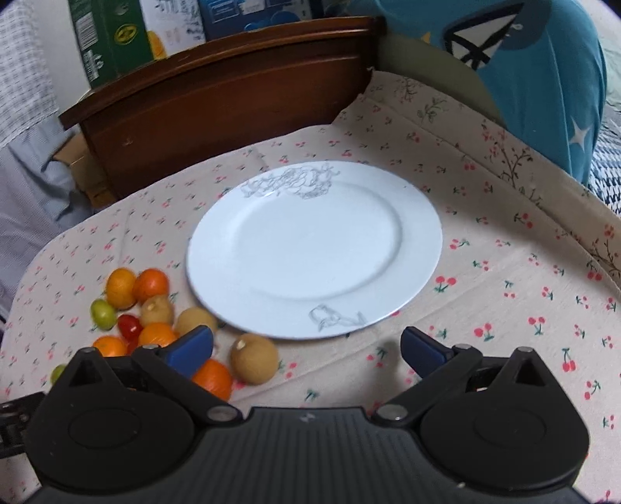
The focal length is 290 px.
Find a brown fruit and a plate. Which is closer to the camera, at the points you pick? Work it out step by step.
Brown fruit: pixel (254, 359), depth ≈ 14.8 cm
Plate: pixel (419, 248), depth ≈ 19.9 cm
Depths: 14.8 < 19.9
Closer: brown fruit
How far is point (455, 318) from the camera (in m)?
0.166
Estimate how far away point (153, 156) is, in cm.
38.1
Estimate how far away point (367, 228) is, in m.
0.234
